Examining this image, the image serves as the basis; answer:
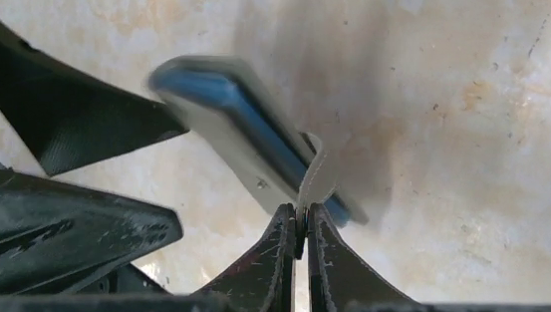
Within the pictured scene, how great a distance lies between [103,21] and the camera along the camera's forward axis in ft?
1.16

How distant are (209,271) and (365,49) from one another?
0.629 ft

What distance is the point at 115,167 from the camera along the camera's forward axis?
14.60 inches

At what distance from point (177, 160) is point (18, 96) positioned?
125 millimetres

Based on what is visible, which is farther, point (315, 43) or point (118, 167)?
point (118, 167)

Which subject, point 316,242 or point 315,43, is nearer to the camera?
point 316,242

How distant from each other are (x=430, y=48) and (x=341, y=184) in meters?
0.09

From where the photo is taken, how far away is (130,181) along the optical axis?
1.181 ft

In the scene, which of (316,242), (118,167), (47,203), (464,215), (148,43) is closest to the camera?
(316,242)

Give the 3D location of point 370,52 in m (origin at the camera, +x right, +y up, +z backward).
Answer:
(0.048, 0.052, -0.214)

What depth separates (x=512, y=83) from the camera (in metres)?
0.17

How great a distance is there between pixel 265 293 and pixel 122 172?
1.030 feet

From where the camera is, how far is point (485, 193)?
18.8 centimetres

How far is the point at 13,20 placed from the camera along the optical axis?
445 mm

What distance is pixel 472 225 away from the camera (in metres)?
0.19

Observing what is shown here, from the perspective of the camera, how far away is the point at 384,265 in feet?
0.74

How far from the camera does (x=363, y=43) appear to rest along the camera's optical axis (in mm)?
216

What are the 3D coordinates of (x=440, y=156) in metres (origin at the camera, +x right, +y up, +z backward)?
(0.079, 0.000, -0.199)

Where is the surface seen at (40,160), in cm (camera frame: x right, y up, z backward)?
(-11.8, -0.2, -22.8)

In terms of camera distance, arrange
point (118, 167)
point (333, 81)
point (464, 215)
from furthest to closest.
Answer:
point (118, 167), point (333, 81), point (464, 215)

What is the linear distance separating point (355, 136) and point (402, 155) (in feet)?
0.09

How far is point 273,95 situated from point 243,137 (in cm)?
9.0

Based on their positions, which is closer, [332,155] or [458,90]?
[458,90]
